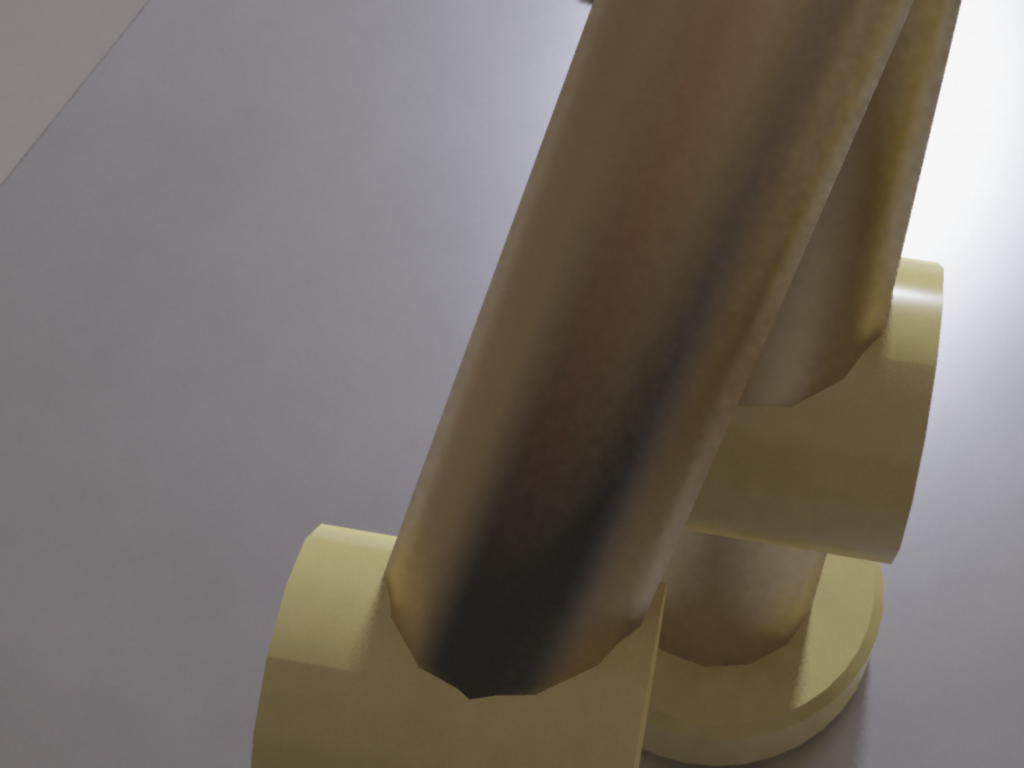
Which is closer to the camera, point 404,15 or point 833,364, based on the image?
point 833,364

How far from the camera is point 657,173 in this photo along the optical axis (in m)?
0.491

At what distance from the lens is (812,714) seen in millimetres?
745

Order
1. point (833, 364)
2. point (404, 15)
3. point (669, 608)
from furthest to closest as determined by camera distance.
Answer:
point (404, 15)
point (669, 608)
point (833, 364)

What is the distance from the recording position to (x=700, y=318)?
50.6 cm

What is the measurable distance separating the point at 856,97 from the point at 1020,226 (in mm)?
412

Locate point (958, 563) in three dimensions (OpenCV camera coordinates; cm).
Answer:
(17.0, 6.8, 80.7)

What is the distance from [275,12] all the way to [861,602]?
382 millimetres

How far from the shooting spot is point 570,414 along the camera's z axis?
20.40 inches

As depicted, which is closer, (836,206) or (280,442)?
(836,206)

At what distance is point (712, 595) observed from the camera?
698 mm

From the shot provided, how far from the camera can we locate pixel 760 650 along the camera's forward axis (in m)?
0.744

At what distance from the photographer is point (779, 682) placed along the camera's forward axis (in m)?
0.747

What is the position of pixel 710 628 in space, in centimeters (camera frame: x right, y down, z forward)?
(6.7, 8.3, 72.1)

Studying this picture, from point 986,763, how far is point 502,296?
1.103ft

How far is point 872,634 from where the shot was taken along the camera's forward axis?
75.8 centimetres

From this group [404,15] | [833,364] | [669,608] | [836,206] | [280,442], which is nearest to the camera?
[836,206]

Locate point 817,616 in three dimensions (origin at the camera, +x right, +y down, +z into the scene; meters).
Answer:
(0.109, 0.083, 0.759)

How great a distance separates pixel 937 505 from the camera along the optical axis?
82.0 centimetres

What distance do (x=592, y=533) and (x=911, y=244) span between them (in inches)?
15.30

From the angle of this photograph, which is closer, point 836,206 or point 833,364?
point 836,206

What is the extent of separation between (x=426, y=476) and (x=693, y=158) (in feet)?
0.403

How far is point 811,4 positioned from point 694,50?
2.8 cm
